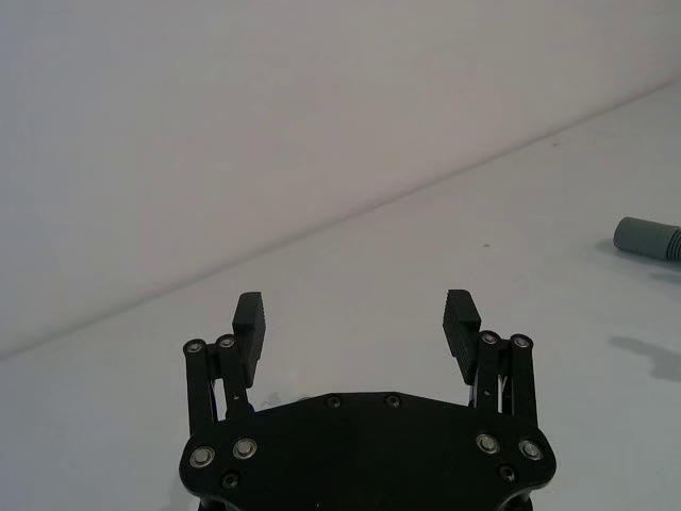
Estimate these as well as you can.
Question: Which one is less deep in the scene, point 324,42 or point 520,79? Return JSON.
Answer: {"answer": "point 324,42"}

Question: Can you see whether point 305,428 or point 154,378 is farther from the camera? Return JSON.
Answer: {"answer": "point 154,378"}

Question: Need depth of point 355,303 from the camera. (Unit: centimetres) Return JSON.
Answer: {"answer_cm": 37.6}

